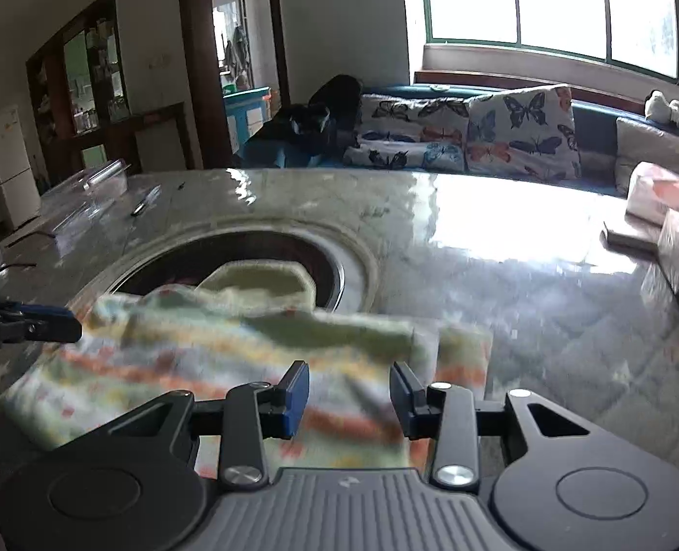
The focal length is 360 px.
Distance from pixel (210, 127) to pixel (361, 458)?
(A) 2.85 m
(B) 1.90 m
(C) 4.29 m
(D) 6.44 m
(A) 2.85 m
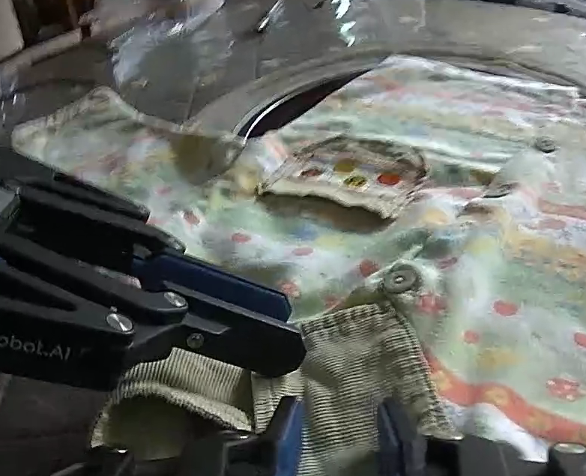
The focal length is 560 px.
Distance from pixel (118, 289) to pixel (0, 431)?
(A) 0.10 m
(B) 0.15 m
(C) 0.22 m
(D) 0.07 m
(A) 0.10 m
